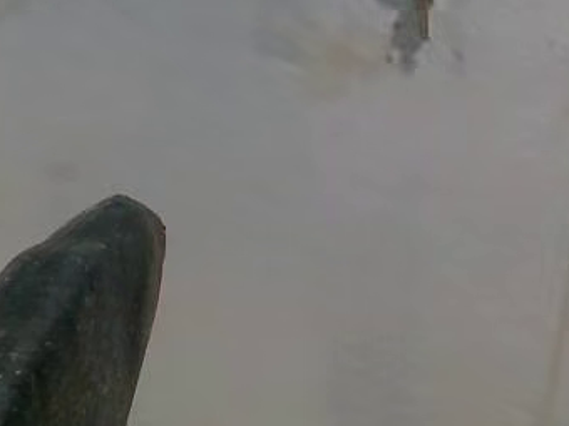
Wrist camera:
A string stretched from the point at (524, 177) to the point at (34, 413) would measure 507 mm.
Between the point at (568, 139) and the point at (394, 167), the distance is 136 mm.
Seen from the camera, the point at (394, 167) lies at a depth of 546 mm.
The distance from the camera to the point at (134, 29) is 560 mm.
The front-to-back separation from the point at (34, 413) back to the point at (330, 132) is 485 mm.
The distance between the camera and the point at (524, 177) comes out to 521 mm.
